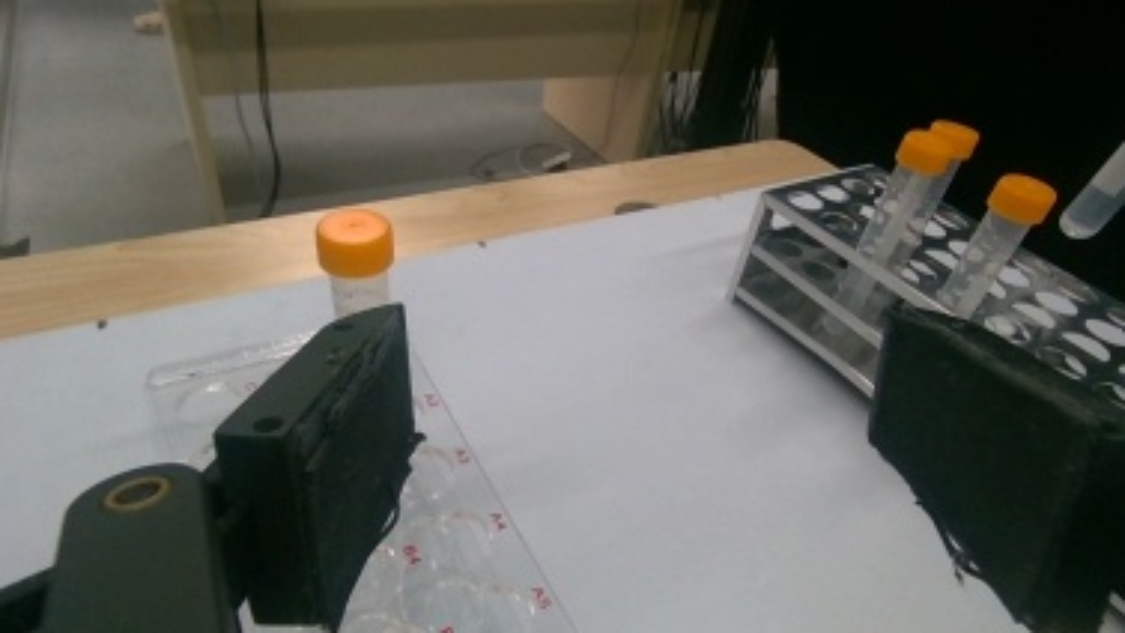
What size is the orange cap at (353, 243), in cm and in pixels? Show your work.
Physical size ≈ 2.0 cm
Opposite edges: (317, 243), (392, 243)
Apparent size = 392 - 317 = 75 px
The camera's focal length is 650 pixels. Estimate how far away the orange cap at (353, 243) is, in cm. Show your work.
Depth = focal length * physical size / apparent size = 650 * 2.0 / 75 = 17.3 cm
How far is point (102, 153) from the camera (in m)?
1.758
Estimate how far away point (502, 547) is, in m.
0.171
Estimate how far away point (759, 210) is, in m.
0.356
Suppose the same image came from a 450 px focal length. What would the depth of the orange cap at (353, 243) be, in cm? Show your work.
Depth = focal length * physical size / apparent size = 450 * 2.0 / 75 = 12.0 cm
